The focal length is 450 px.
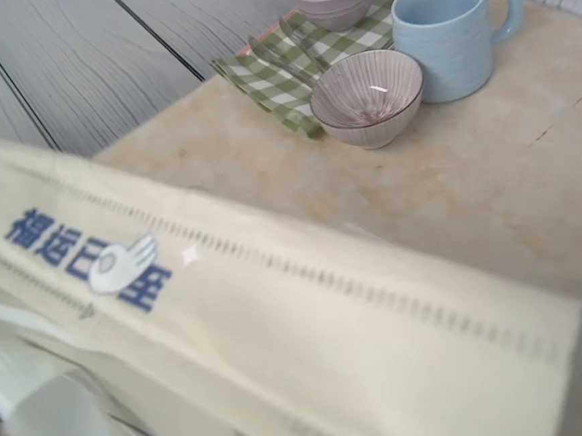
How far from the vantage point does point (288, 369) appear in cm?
7.9

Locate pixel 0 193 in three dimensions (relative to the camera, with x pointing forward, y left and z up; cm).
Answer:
(13.3, 8.3, 0.7)

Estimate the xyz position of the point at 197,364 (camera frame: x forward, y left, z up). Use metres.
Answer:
(0.086, 0.017, -0.025)

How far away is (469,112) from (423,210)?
0.384ft

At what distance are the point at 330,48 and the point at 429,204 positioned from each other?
0.837 feet

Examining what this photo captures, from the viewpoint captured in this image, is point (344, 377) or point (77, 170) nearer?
point (344, 377)

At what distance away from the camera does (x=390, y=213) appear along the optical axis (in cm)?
40.2

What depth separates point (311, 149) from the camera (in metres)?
0.478

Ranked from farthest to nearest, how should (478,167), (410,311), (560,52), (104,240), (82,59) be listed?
(82,59)
(560,52)
(478,167)
(104,240)
(410,311)

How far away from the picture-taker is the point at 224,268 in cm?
9.5

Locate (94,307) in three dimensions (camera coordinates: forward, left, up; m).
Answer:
(0.100, 0.042, -0.018)

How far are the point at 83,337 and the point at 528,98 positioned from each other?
17.46 inches

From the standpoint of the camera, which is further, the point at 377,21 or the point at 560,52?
the point at 377,21

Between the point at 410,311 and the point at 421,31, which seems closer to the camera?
the point at 410,311

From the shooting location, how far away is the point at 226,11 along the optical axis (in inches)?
25.83

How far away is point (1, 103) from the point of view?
58.4cm

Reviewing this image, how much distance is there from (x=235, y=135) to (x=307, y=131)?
10.4 centimetres

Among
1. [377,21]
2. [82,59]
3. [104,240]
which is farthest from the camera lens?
[82,59]

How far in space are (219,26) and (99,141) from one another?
0.237 meters

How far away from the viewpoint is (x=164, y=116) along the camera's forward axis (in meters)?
0.607

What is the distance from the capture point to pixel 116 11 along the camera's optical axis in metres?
0.589

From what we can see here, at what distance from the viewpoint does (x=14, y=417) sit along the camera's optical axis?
142 mm

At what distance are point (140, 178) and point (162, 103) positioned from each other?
1.981 ft
